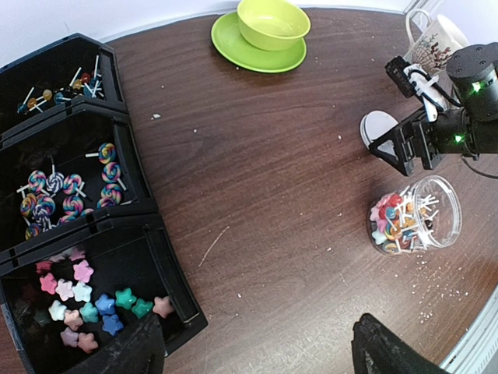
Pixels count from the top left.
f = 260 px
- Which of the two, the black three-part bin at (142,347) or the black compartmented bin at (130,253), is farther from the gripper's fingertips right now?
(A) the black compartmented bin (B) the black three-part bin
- (A)
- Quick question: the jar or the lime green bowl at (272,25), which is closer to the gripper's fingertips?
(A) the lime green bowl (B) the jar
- (B)
